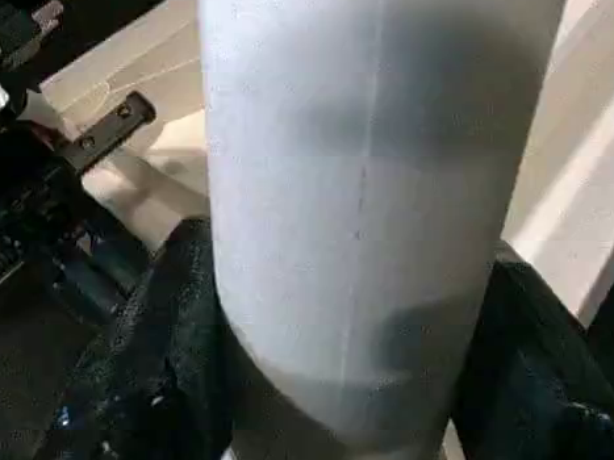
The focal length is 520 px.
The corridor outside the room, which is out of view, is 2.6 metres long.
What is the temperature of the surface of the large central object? The temperature of the surface cannot be determined from the photo.
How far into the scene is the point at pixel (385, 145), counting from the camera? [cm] 5.6 cm.
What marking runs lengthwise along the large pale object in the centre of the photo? A thin, faint line runs lengthwise along it.
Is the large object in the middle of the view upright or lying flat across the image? It appears roughly upright in the image, extending from the top edge to the bottom.
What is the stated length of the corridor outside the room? The stated length of the corridor is 2.6 metres.
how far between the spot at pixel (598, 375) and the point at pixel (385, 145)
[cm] 4.0 cm.
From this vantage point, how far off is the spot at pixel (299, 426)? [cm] 7.8 cm.
